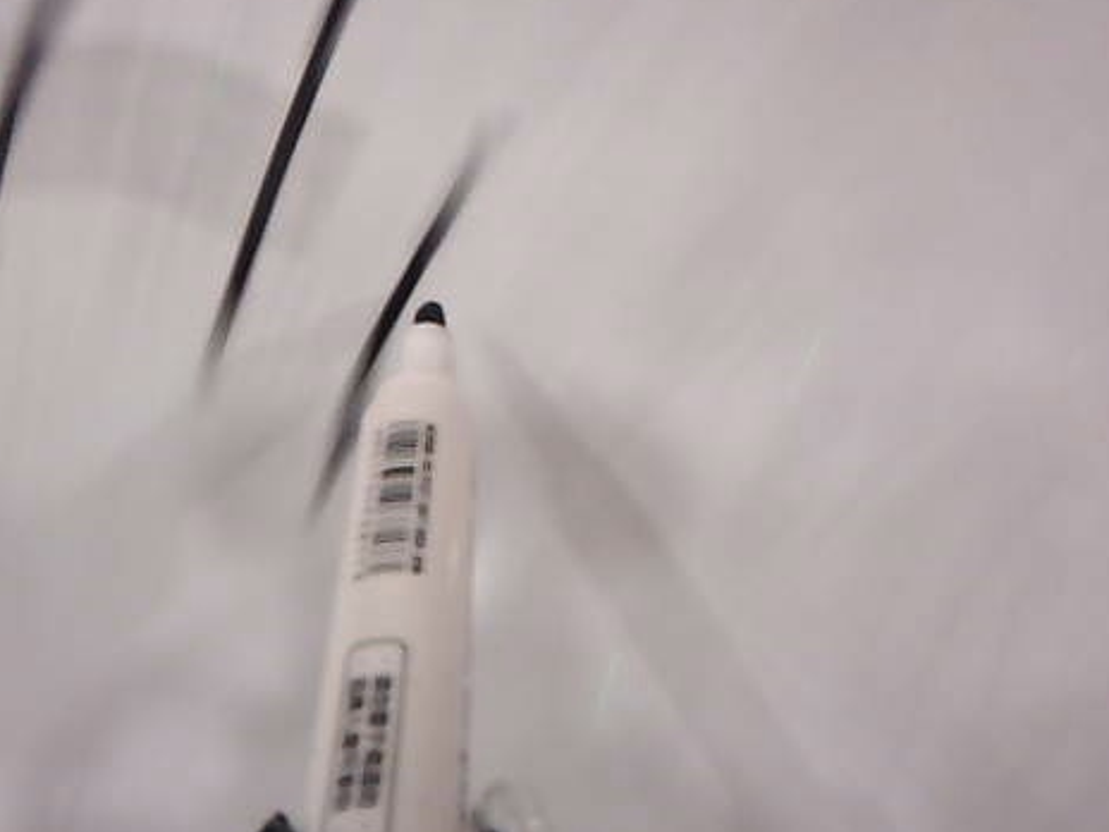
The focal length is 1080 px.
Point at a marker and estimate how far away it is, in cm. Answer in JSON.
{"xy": [385, 818], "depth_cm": 9.3}
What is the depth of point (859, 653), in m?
0.19
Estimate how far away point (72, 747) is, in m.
0.23
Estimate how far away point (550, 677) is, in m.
0.20
